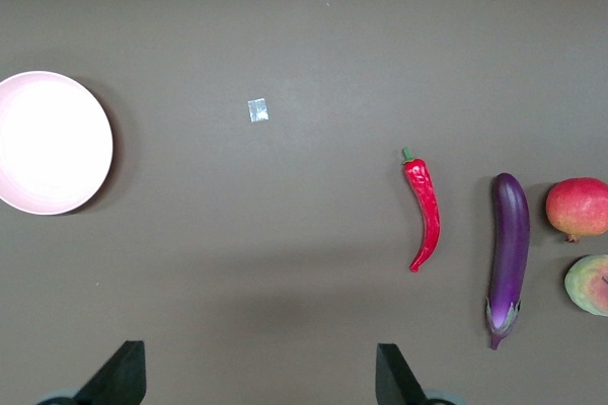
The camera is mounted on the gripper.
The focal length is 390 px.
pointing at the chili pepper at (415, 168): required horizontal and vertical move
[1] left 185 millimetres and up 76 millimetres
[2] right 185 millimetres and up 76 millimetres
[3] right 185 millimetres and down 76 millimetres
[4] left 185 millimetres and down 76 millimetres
2
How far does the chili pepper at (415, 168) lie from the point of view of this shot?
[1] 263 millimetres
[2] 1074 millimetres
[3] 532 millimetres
3
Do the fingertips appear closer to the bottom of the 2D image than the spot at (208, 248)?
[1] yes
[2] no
1
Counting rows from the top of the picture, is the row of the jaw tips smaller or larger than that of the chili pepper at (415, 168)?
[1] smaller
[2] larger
2
